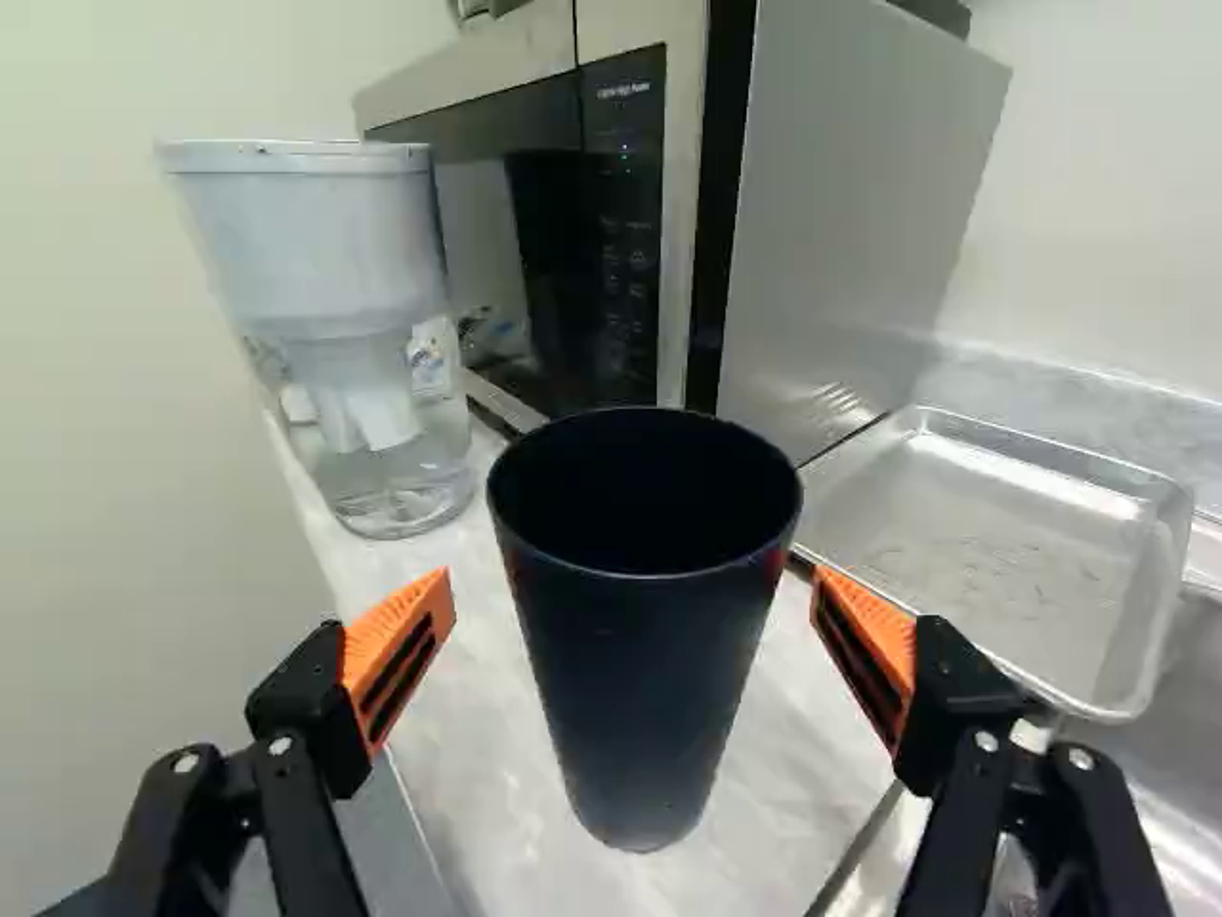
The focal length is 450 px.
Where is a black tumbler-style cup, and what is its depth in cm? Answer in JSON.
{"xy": [642, 520], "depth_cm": 18.5}
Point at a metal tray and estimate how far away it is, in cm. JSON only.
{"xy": [1045, 545], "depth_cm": 33.2}
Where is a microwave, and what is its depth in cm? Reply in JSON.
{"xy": [707, 199], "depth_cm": 20.5}
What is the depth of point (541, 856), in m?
0.191
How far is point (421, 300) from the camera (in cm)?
28.2
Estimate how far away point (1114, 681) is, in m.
0.227
